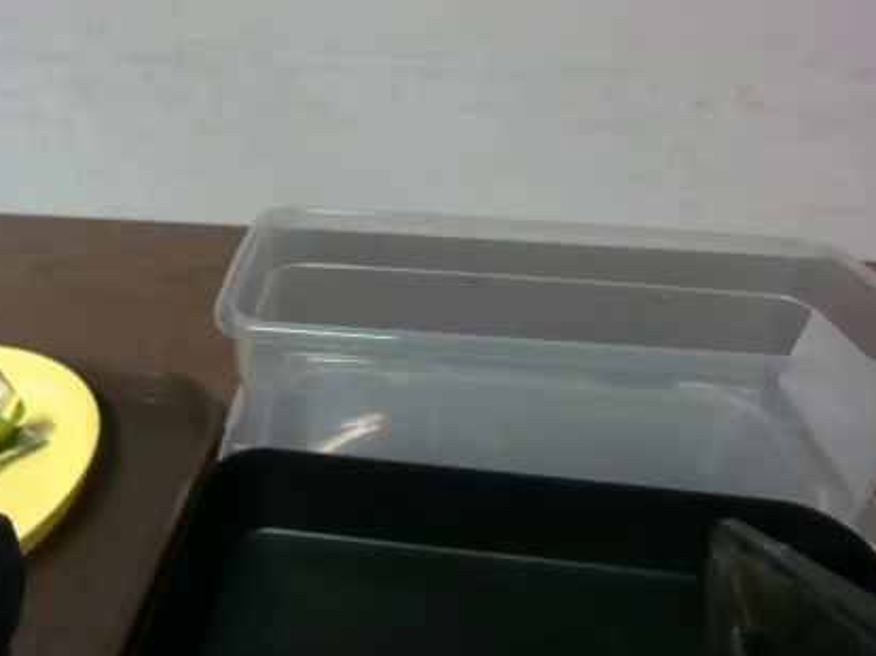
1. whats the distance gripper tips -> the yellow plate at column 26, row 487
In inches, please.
Distance from the claw tips to the yellow plate at column 26, row 487 is estimated at 10.9 inches.
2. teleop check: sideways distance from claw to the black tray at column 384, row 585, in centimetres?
The lateral move that lines the hand up with the black tray at column 384, row 585 is 1.3 centimetres right.
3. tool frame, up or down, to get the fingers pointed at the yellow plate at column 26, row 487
In the gripper's own frame, pointing straight at the yellow plate at column 26, row 487 requires the gripper to move down.
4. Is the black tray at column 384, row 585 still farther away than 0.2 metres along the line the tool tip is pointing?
No.
